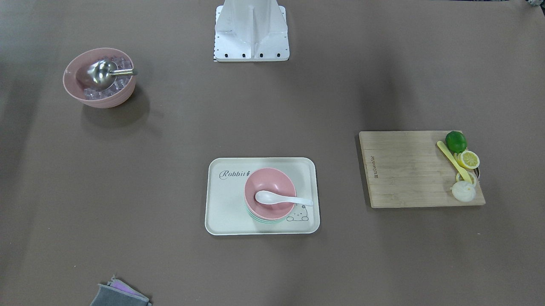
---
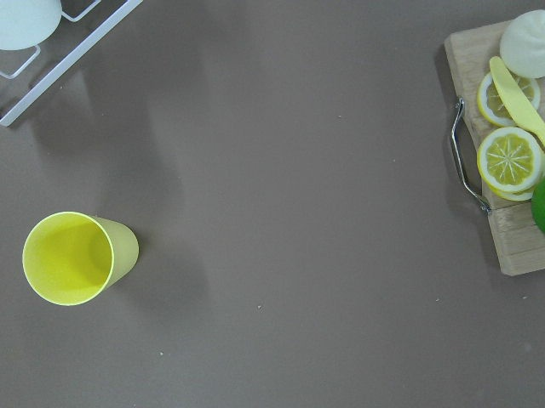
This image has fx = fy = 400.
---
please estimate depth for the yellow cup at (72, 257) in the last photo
375 mm.
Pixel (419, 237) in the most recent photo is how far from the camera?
389 mm.
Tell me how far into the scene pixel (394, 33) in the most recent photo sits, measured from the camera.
397 mm.
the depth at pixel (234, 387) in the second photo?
392 mm.
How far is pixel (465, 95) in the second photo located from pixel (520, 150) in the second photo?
71 mm.
